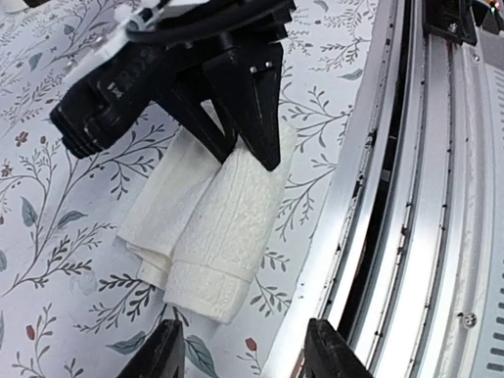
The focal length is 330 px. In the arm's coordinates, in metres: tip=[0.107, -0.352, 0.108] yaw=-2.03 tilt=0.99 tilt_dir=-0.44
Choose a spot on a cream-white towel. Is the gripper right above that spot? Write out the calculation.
Cream-white towel: at (219, 251)
Where the gripper would land: (251, 341)
Error right in the image ≈ -0.015 m
Error up in the image ≈ 0.045 m
Image right, in the arm's axes = (cos(yaw), sin(yaw)) = (cos(-2.03), sin(-2.03)) = (-0.443, -0.896)
Image up, in the arm's axes = (-sin(yaw), cos(yaw)) = (0.896, -0.443)
Move = error right × image right + error up × image up = -0.015 × (-0.443, -0.896) + 0.045 × (0.896, -0.443) = (0.047, -0.006) m
New position = tip + move = (0.107, -0.352) + (0.047, -0.006) = (0.154, -0.358) m
Length of the move = √(0.047² + (-0.006)²) = 0.047 m
Lined up (within 0.02 m)? 0.047 ≥ 0.02, so no
